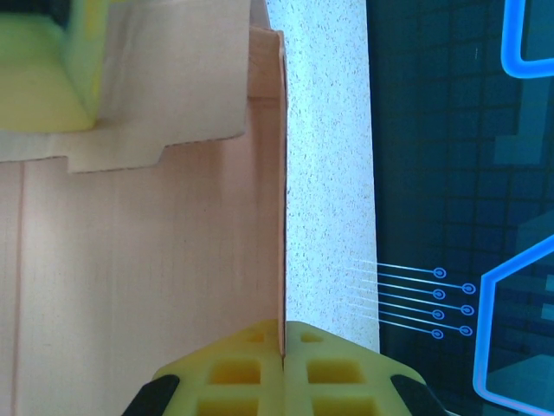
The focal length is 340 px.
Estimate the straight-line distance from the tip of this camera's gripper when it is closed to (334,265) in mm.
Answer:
299

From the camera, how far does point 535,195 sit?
400mm

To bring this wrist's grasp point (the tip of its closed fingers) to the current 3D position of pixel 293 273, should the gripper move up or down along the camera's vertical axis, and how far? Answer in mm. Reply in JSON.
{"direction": "down", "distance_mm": 22}

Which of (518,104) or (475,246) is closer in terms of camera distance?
(518,104)

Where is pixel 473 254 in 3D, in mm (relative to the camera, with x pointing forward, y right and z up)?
(461, 268, -59)

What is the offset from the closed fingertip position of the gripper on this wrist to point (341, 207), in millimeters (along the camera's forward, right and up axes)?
(295, 71, 39)

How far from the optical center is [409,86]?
1.415 feet

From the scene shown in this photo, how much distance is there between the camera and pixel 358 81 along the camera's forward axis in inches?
15.85

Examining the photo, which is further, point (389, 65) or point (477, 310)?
point (477, 310)

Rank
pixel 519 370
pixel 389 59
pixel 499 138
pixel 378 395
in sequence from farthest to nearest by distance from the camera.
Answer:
pixel 519 370 → pixel 389 59 → pixel 499 138 → pixel 378 395

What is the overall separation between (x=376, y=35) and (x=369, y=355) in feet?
1.49

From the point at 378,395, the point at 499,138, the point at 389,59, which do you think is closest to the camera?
the point at 378,395

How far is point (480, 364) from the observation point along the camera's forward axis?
0.51 m

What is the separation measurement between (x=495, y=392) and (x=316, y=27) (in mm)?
573

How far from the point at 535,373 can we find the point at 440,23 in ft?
1.59

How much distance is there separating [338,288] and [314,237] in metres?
0.10

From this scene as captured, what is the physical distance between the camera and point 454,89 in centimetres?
40.6

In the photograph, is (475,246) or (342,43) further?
(475,246)

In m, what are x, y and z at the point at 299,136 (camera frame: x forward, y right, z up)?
(0.300, 0.019, 0.066)

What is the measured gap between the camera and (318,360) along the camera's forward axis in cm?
7.0

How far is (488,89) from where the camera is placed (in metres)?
0.39

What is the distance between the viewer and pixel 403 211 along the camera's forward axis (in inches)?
19.41

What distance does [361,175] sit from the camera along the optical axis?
0.43 meters

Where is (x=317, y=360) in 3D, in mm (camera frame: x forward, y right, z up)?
(70, 8, -31)

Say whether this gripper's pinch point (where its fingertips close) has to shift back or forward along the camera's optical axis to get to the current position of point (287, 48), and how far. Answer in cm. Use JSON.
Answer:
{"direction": "forward", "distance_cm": 18.0}

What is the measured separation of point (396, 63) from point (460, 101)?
92mm

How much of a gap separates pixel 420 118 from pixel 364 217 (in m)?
0.15
